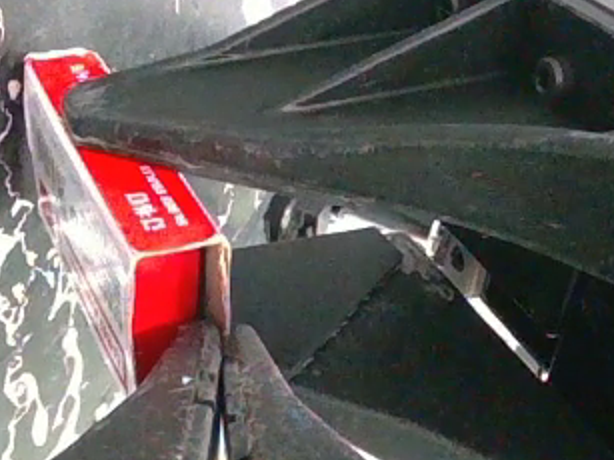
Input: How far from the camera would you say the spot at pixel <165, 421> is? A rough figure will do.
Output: 96 mm
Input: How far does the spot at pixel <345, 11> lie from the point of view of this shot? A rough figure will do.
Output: 160 mm
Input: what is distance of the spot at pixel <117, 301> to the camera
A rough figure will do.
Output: 137 mm
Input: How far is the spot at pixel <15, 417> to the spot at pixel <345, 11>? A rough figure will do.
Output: 139 mm
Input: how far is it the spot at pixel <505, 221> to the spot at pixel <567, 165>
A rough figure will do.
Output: 12 mm
